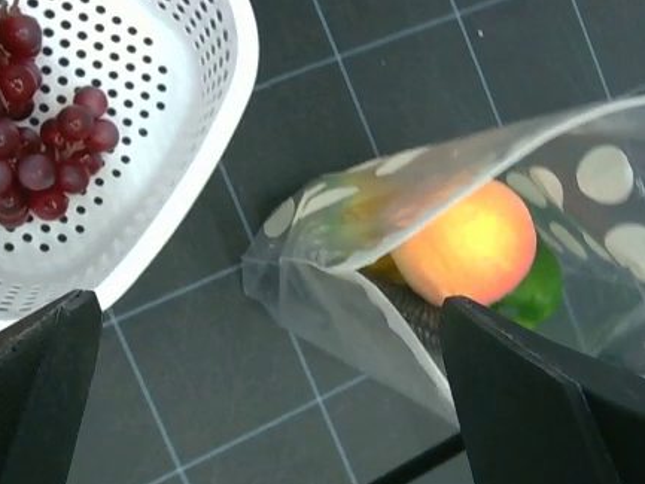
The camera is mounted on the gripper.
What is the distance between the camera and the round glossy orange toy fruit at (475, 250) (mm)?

300 mm

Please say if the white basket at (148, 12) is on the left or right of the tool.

left

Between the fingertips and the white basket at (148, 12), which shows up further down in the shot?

the fingertips

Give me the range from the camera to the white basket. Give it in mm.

382 mm

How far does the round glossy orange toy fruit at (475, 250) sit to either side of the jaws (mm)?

103 mm to the right

